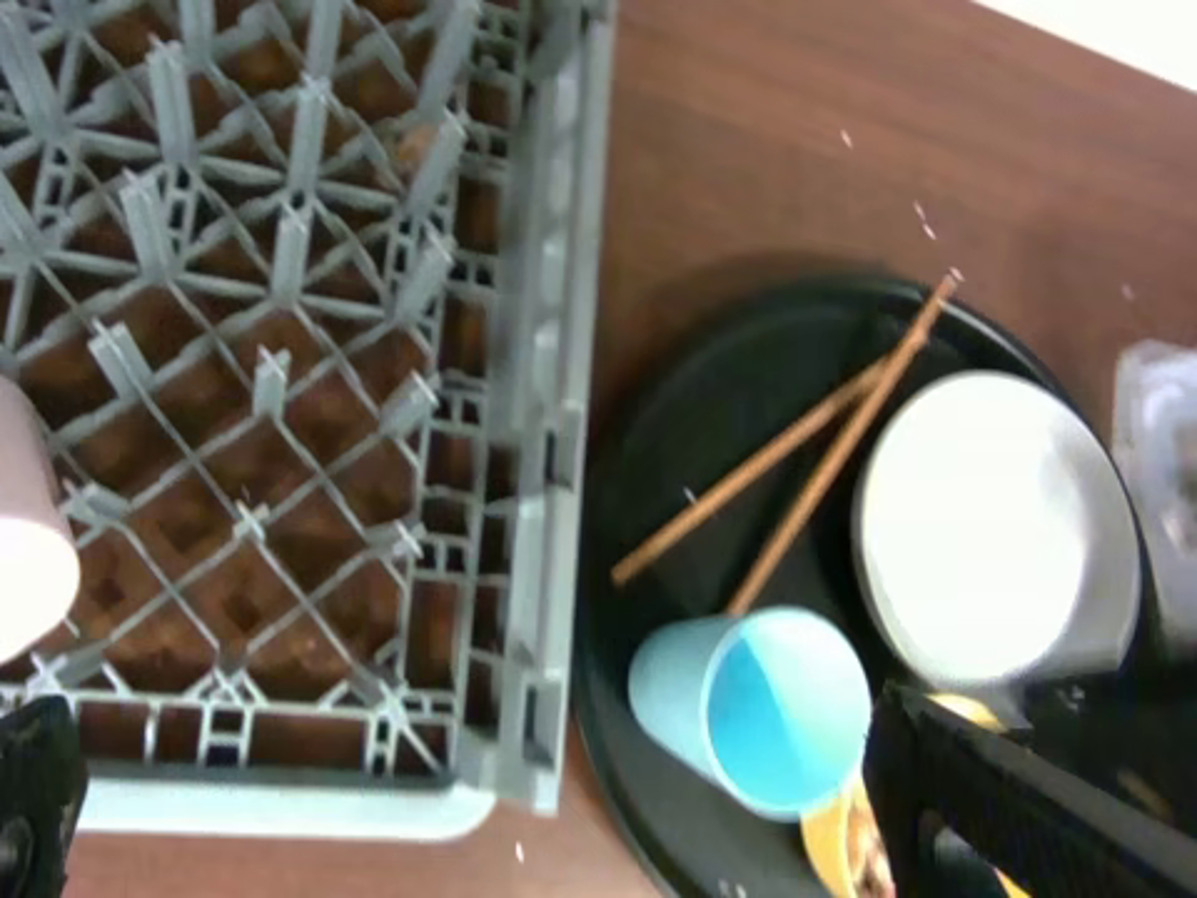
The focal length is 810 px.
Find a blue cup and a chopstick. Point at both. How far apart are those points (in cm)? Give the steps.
Blue cup: pixel (746, 684), depth ≈ 36.3 cm
Chopstick: pixel (859, 385), depth ≈ 44.0 cm
Offset across the image ≈ 16.5 cm
Depth offset = 44.0 − 36.3 = 7.7 cm
Distance = √(offset across the image² + depth offset²) = √(16.5² + 7.7²) = 18.2 cm
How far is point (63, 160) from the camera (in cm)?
34.1
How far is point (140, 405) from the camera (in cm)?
33.4
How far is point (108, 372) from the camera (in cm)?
28.9
